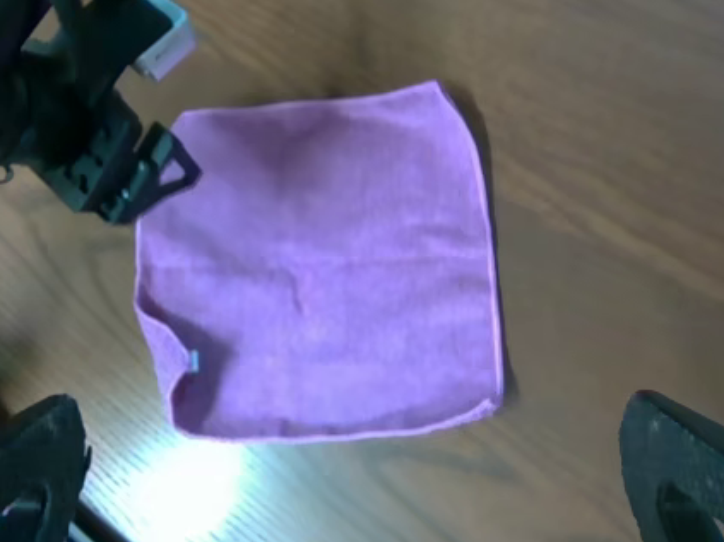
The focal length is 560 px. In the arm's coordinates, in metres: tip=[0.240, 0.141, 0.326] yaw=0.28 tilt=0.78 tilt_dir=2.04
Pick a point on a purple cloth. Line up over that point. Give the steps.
Purple cloth: at (317, 281)
Spot straight below the gripper: (427, 429)
Offset right in the picture ≈ -0.086 m
Offset up in the picture ≈ 0.114 m
Picture right, in the arm's axes = (cos(yaw), sin(yaw)) = (cos(0.28), sin(0.28)) = (0.961, 0.276)
Picture up, in the arm's axes = (-sin(yaw), cos(yaw)) = (-0.276, 0.961)
Move = offset right × picture right + offset up × picture up = -0.086 × (0.961, 0.276) + 0.114 × (-0.276, 0.961) = (-0.114, 0.086) m
Target = tip + move = (0.240, 0.141) + (-0.114, 0.086) = (0.126, 0.227) m
Length of the move = √((-0.114)² + 0.086²) = 0.143 m
Already lined up (within 0.02 m)? 0.143 ≥ 0.02, so no
